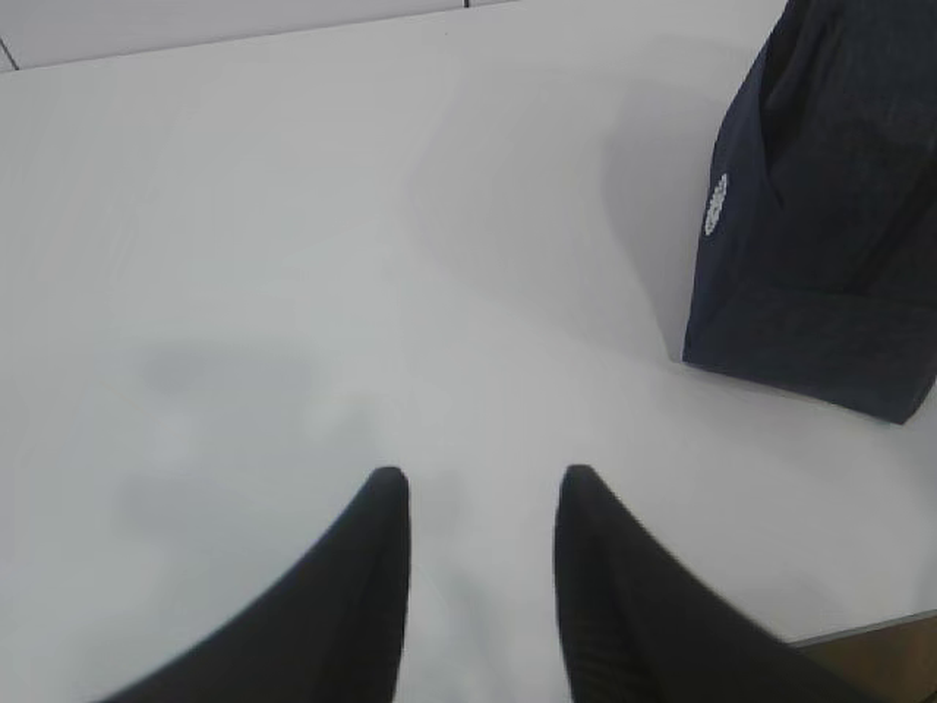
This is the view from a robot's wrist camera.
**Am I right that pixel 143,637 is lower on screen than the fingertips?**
Yes.

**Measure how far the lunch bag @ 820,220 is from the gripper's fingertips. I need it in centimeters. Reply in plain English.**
The lunch bag @ 820,220 sits 25 cm from the gripper's fingertips.

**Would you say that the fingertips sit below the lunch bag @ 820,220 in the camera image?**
Yes.

